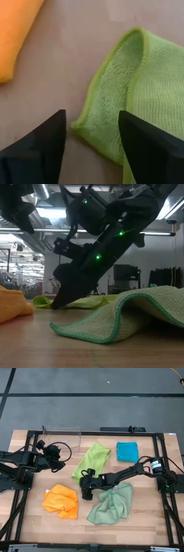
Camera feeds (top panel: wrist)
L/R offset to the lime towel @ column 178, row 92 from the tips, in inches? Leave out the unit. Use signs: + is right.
2.6
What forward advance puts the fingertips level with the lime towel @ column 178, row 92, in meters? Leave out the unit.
0.018
